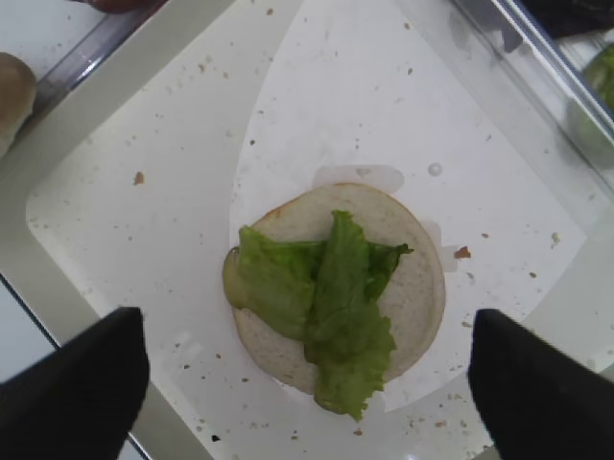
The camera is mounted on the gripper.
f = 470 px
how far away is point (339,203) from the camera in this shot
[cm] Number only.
20.5
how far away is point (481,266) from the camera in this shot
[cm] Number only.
21.3
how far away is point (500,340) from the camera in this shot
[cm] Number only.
10.2
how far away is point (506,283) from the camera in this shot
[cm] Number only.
21.2
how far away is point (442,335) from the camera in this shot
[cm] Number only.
21.7
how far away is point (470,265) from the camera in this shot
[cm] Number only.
21.4
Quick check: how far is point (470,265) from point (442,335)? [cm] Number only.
3.5
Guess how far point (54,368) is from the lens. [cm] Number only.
8.7
